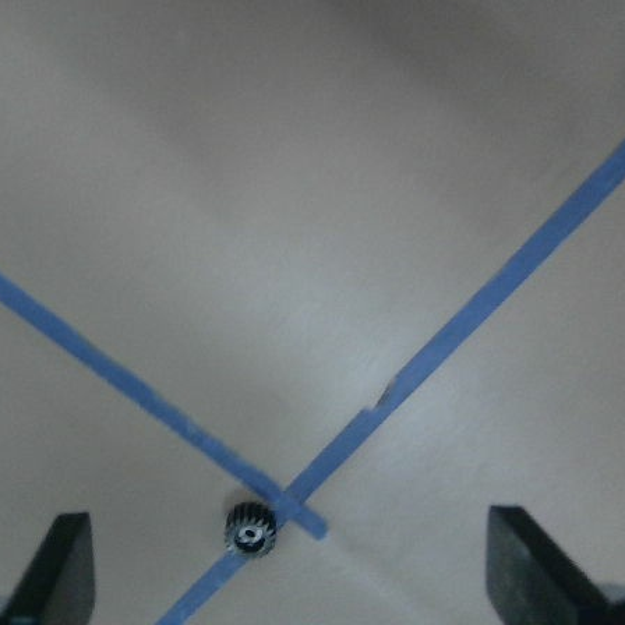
How wide is the small black bearing gear from the gripper's point of view? I need it in cm. Number only.
Answer:
2.2
Could you estimate how far the small black bearing gear is from the camera? I need it in cm. Number only.
Answer:
28.0
